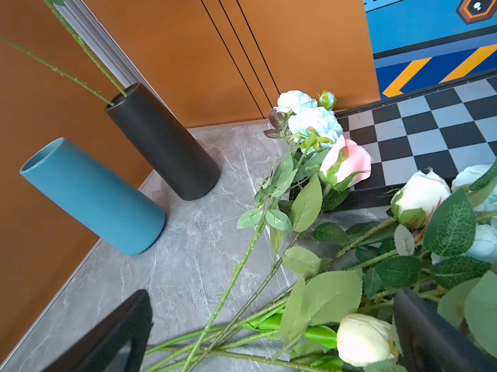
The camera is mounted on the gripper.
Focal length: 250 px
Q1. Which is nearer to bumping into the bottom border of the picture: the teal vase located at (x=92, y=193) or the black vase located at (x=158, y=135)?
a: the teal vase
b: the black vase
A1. a

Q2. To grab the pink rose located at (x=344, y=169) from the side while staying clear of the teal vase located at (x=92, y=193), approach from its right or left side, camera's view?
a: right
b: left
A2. a

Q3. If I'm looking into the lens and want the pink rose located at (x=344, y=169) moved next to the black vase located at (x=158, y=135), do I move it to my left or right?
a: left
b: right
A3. b

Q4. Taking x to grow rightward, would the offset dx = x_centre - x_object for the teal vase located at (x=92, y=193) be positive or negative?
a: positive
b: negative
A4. a

